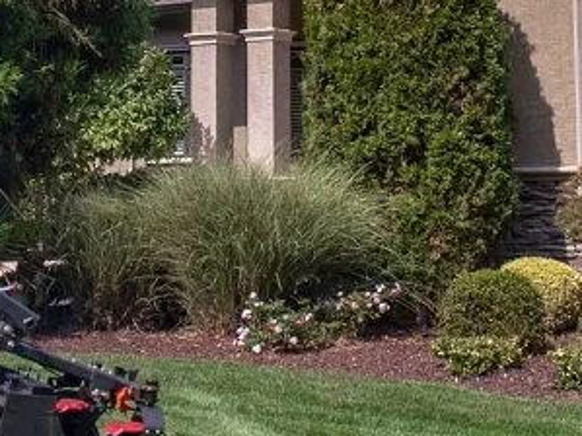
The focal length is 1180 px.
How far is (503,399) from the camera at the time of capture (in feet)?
26.5

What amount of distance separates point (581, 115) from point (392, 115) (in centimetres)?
202

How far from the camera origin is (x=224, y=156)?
11.9m

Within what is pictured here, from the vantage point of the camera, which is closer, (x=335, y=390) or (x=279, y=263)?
(x=335, y=390)

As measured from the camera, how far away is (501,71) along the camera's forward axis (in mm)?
11139

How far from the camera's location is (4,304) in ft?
16.6

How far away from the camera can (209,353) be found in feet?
33.5

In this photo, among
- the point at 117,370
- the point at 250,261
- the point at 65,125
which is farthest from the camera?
the point at 65,125

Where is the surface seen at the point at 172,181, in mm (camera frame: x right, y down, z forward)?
(-1065, -324, 11035)

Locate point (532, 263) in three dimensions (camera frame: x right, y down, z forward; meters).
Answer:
(2.23, 0.42, 10.71)

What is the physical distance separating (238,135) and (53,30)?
3413 millimetres

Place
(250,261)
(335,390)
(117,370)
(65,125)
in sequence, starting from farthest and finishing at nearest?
1. (65,125)
2. (250,261)
3. (335,390)
4. (117,370)

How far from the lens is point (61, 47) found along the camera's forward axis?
40.2ft

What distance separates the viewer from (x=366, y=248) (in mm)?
10742

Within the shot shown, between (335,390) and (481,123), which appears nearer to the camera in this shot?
(335,390)

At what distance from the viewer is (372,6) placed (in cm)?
1135

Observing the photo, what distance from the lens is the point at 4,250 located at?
36.6 ft

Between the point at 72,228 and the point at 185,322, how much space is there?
1382mm

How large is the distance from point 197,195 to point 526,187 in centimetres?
345

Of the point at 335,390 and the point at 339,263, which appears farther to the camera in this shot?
the point at 339,263

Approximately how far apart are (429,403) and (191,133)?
312 inches

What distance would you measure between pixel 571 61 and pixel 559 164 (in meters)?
1.07

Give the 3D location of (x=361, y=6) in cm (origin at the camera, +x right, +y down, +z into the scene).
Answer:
(69, -203, 1140)
